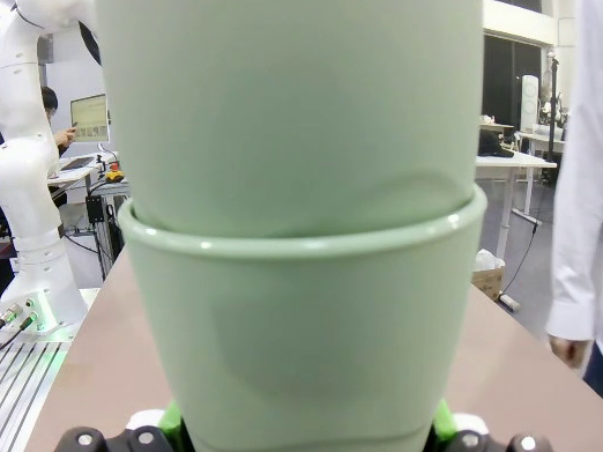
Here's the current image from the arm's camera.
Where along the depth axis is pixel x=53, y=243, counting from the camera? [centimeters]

The distance between the lens and pixel x=53, y=243 is 72.8 centimeters.

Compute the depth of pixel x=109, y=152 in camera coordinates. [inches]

In camera coordinates, pixel x=109, y=152 has a depth of 117.1 inches.

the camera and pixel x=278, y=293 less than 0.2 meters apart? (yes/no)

Yes.

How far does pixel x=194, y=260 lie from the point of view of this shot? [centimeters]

Pixel x=194, y=260 appears at a camera distance of 6.3 centimeters.

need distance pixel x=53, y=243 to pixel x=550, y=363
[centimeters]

The direct distance between pixel x=53, y=243 and pixel x=550, y=363 works out to 86.5 centimeters.

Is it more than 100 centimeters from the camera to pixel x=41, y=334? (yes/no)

No.

